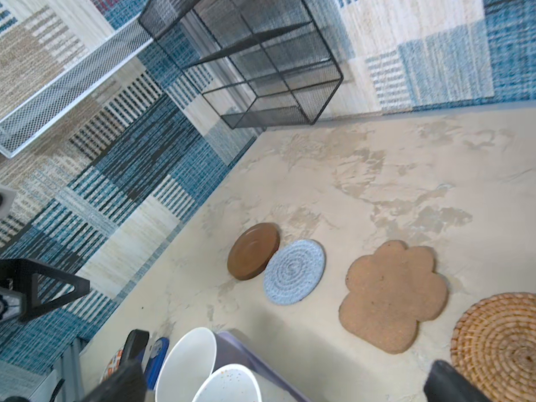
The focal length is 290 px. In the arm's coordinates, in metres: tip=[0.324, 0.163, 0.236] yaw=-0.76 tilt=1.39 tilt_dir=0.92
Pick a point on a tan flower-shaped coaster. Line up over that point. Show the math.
Tan flower-shaped coaster: pixel (398, 294)
Where the gripper would land: below the image
Gap right in the image ≈ 0.020 m
Gap up in the image ≈ 0.157 m
Image right, in the arm's axes = (cos(yaw), sin(yaw)) = (cos(-0.76), sin(-0.76)) = (0.725, -0.689)
Image up, in the arm's axes = (-sin(yaw), cos(yaw)) = (0.689, 0.725)
Move = gap right · image right + gap up · image up = 0.020 · (0.725, -0.689) + 0.157 · (0.689, 0.725) = (0.123, 0.100) m
Goal = tip + move = (0.324, 0.163) + (0.123, 0.100) = (0.447, 0.263) m
Length of the move = √(0.123² + 0.100²) = 0.159 m
Lined up to begin with (within 0.02 m)? 0.159 ≥ 0.02, so no
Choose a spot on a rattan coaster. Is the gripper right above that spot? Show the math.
Rattan coaster: pixel (533, 353)
Where the gripper would land: below the image
Gap right in the image ≈ 0.102 m
Gap up in the image ≈ 0.071 m
Image right, in the arm's axes = (cos(yaw), sin(yaw)) = (cos(-0.76), sin(-0.76)) = (0.725, -0.689)
Image up, in the arm's axes = (-sin(yaw), cos(yaw)) = (0.689, 0.725)
Move = gap right · image right + gap up · image up = 0.102 · (0.725, -0.689) + 0.071 · (0.689, 0.725) = (0.123, -0.019) m
Goal = tip + move = (0.324, 0.163) + (0.123, -0.019) = (0.447, 0.144) m
Length of the move = √(0.123² + (-0.019)²) = 0.124 m
Lined up (within 0.02 m)? 0.124 ≥ 0.02, so no
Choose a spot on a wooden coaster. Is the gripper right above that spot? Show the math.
Wooden coaster: pixel (254, 248)
Where the gripper would land: below the image
Gap right in the image ≈ -0.186 m
Gap up in the image ≈ 0.329 m
Image right, in the arm's axes = (cos(yaw), sin(yaw)) = (cos(-0.76), sin(-0.76)) = (0.725, -0.689)
Image up, in the arm's axes = (-sin(yaw), cos(yaw)) = (0.689, 0.725)
Move = gap right · image right + gap up · image up = -0.186 · (0.725, -0.689) + 0.329 · (0.689, 0.725) = (0.092, 0.367) m
Goal = tip + move = (0.324, 0.163) + (0.092, 0.367) = (0.416, 0.530) m
Length of the move = √(0.092² + 0.367²) = 0.378 m
Lined up (within 0.02 m)? 0.378 ≥ 0.02, so no
